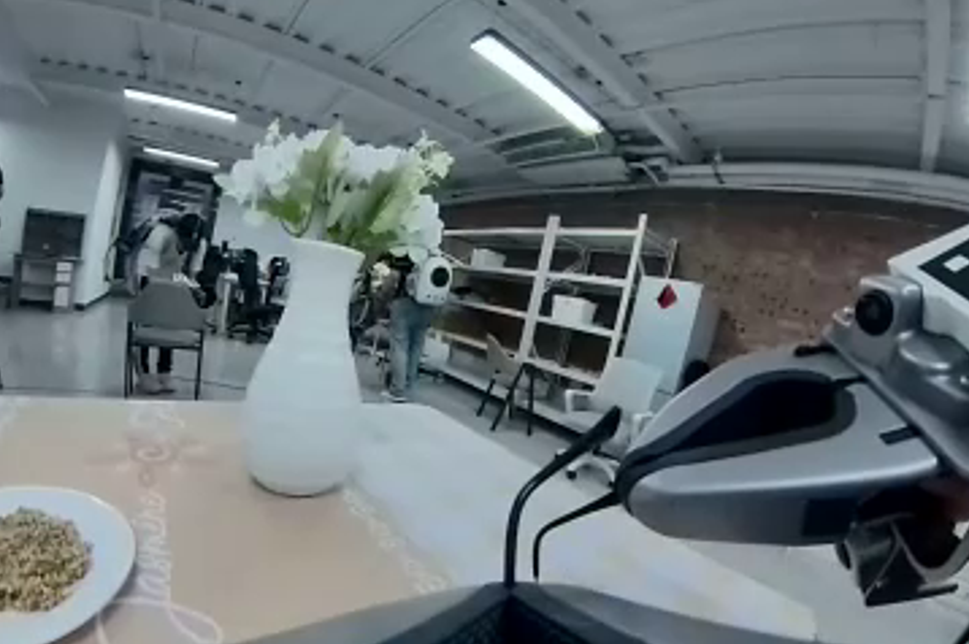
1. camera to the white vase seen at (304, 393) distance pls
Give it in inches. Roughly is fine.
Around 12 inches.
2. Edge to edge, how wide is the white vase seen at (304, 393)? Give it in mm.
Somewhere near 77 millimeters.
